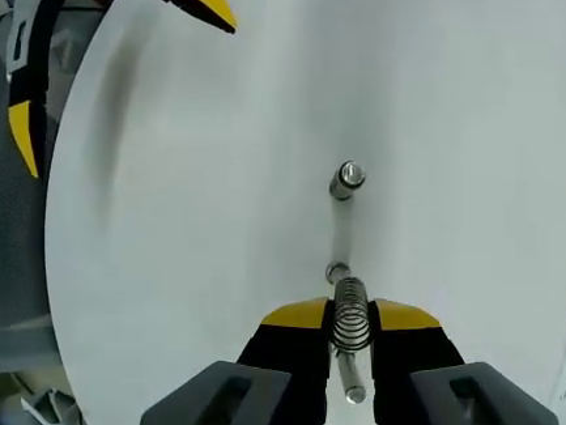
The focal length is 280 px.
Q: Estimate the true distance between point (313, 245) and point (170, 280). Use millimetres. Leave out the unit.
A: 113
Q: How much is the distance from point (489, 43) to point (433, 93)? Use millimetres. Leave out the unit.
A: 111
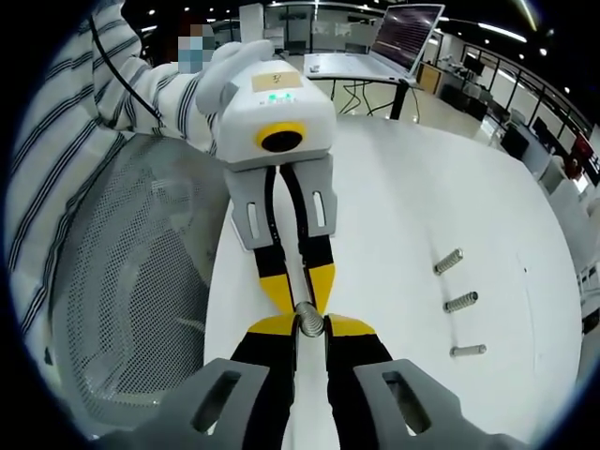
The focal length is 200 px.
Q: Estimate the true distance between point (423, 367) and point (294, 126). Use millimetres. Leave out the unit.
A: 273
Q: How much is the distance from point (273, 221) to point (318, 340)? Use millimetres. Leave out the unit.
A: 142
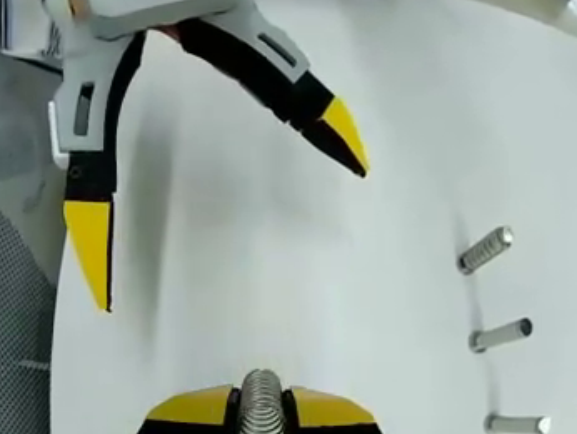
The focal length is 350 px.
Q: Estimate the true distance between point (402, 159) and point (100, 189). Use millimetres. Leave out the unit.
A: 237
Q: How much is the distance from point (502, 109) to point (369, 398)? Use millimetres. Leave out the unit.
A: 332
